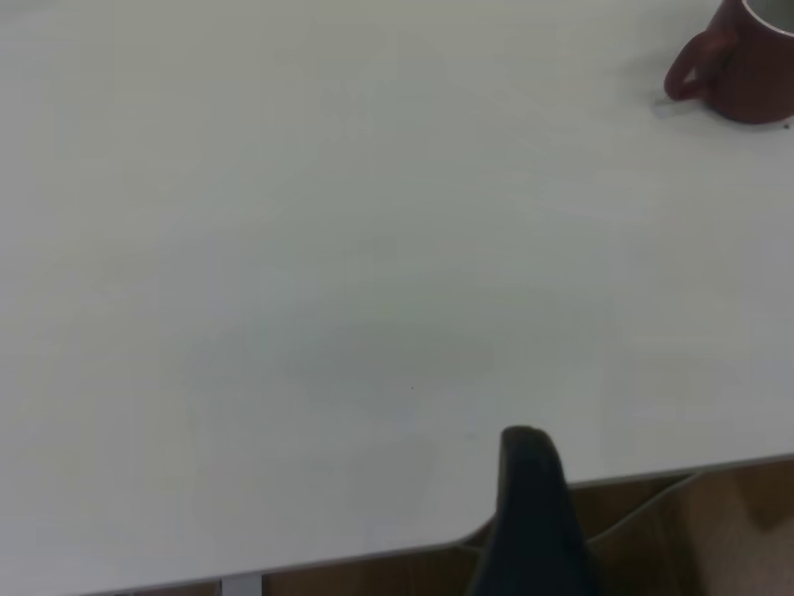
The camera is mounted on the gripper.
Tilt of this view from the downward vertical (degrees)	26 degrees
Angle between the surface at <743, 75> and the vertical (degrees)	5 degrees
